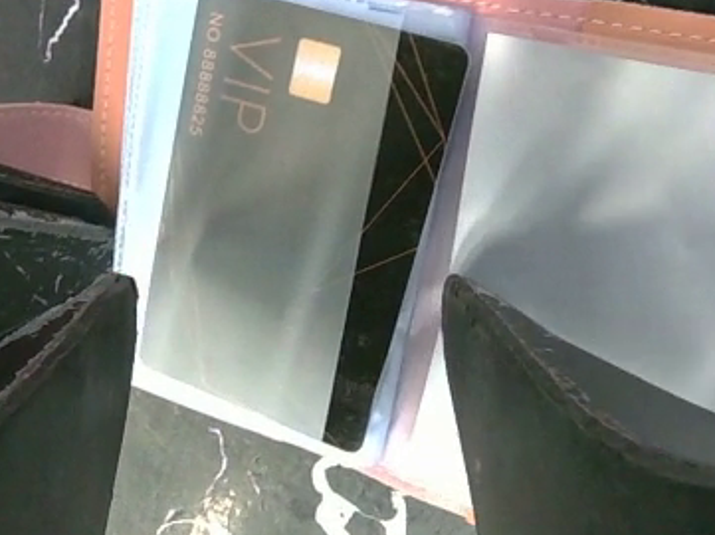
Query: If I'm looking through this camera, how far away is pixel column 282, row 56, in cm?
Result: 14.3
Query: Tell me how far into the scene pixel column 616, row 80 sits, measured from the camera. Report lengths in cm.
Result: 13.5
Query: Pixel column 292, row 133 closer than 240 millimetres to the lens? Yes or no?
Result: Yes.
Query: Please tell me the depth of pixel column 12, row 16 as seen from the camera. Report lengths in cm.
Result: 18.0
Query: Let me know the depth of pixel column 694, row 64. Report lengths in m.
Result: 0.132
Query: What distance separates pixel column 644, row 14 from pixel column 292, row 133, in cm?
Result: 6.6
